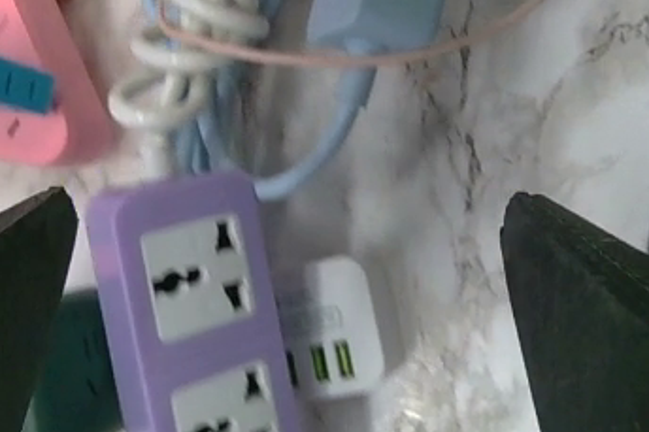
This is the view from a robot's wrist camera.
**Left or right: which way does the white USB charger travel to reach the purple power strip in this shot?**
left

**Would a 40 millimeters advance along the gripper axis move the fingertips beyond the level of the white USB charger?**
yep

